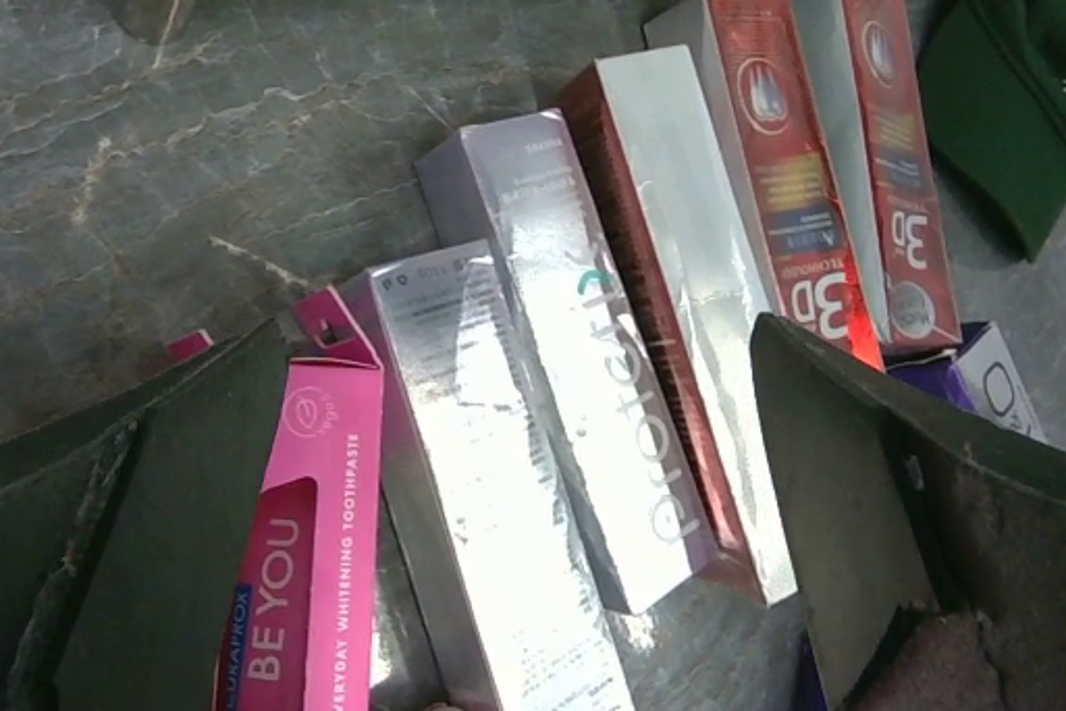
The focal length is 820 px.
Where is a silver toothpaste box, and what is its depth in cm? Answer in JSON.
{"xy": [505, 181], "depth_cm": 27.3}
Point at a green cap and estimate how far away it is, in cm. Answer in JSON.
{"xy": [1033, 86], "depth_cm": 48.4}
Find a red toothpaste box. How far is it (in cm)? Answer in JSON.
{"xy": [848, 9], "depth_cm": 39.8}
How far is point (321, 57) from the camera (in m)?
0.289
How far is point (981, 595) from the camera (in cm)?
7.3
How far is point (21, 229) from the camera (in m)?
0.227
